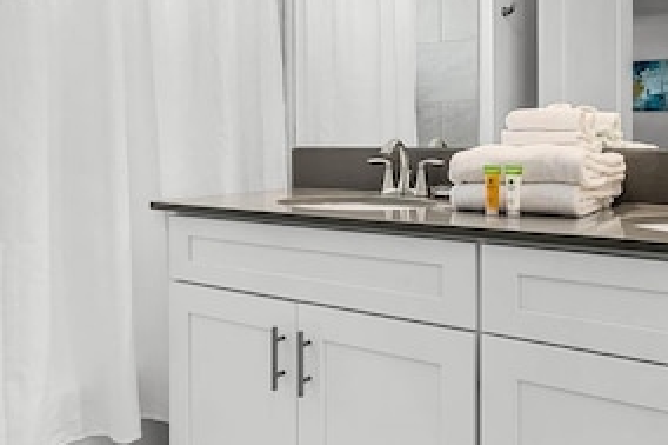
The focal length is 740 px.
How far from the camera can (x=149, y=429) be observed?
2.10 meters

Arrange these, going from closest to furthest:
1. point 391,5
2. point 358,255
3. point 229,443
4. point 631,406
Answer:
1. point 631,406
2. point 358,255
3. point 229,443
4. point 391,5

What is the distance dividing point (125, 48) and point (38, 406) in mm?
889

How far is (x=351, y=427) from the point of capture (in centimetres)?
152

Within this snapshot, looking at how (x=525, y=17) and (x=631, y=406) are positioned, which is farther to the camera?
(x=525, y=17)

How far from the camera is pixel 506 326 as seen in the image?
129 cm

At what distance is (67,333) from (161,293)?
0.28m

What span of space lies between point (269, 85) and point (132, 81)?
0.49m

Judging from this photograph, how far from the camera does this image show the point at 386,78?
2229 millimetres

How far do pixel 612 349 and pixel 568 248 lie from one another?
6.7 inches

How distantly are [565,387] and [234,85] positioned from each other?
1.34 m

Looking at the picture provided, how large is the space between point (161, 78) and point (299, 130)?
0.62 m

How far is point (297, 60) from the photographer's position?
247cm

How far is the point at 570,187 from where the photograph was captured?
141 centimetres

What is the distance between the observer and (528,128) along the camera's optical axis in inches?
66.6

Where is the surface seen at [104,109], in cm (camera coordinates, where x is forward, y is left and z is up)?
(182, 57, 28)

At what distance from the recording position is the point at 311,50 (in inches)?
95.1

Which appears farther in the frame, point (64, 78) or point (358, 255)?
point (64, 78)

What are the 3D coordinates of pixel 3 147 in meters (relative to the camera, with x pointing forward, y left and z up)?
(1.65, 0.73, 0.17)

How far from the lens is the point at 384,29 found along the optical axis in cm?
223

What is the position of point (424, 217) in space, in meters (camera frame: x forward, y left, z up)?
(1.46, -0.18, 0.01)

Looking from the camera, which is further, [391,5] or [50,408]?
[391,5]

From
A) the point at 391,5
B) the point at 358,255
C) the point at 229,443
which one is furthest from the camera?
the point at 391,5
